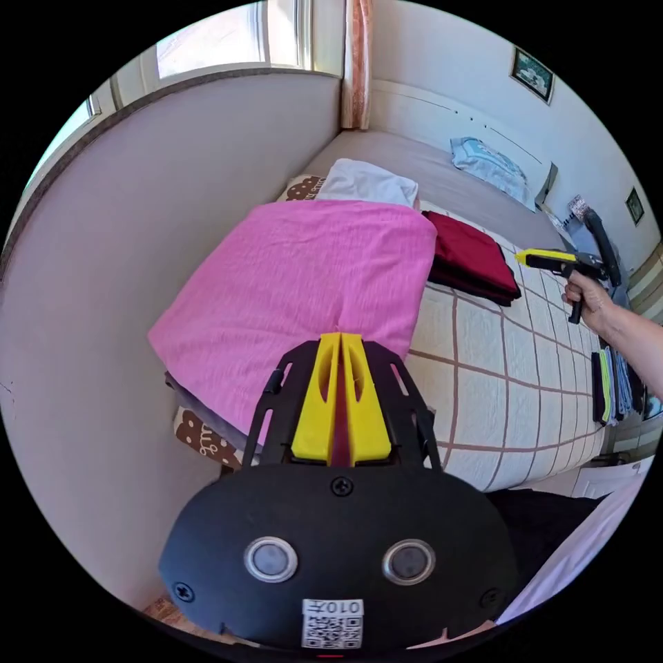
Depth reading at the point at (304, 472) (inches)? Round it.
It's about 2 inches away.
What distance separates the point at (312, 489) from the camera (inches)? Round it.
2 inches, roughly.
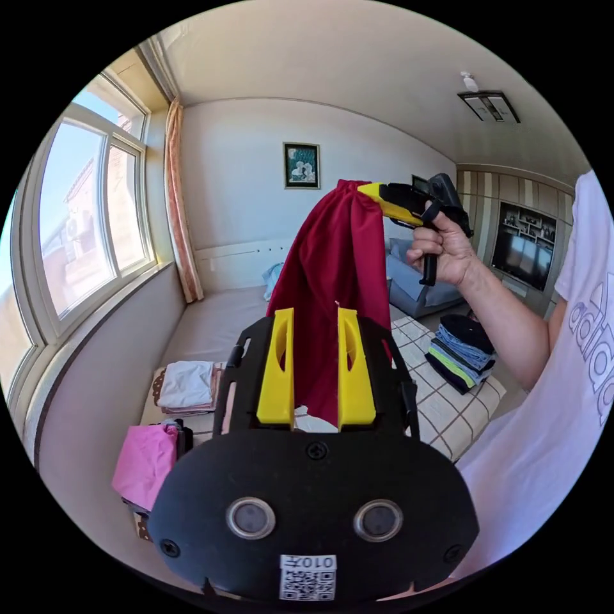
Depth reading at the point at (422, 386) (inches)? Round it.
It's about 30 inches away.
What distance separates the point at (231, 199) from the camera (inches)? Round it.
66 inches, roughly.
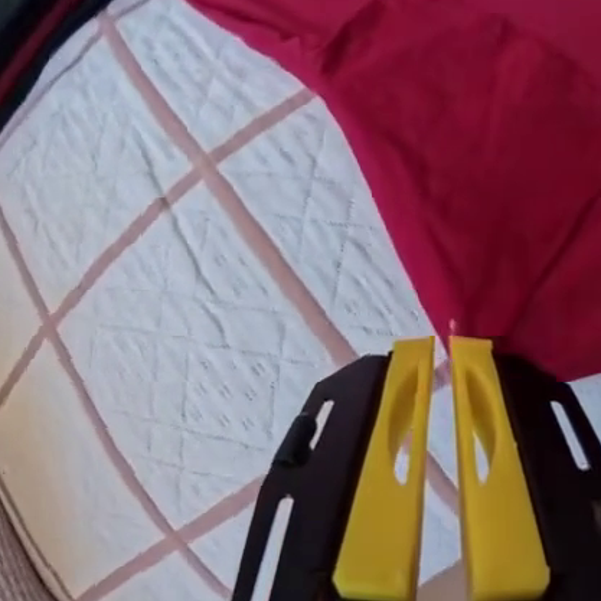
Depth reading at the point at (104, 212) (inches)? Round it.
It's about 13 inches away.
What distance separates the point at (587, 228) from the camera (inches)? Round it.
8 inches, roughly.
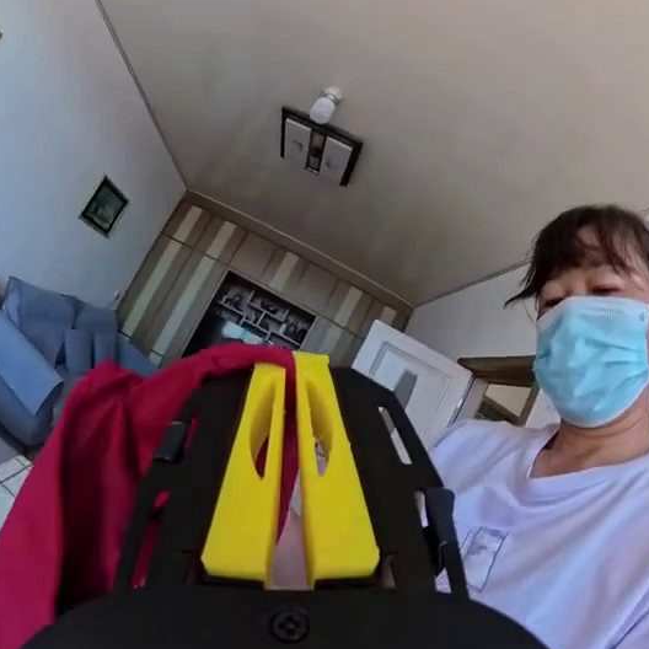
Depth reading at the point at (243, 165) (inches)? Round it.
It's about 129 inches away.
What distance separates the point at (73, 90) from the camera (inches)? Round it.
68 inches, roughly.
